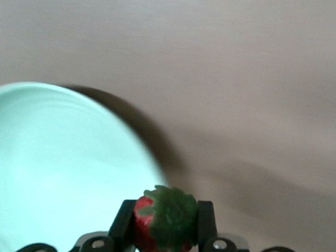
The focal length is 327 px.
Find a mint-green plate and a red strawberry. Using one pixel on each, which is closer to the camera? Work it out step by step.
Mint-green plate: at (42, 172), depth ≈ 26.2 cm
Red strawberry: at (165, 224), depth ≈ 13.4 cm
Depths: 13.4 < 26.2
Closer to the camera: red strawberry
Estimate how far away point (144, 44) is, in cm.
22.1
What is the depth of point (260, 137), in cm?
21.0
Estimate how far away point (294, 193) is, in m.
0.211
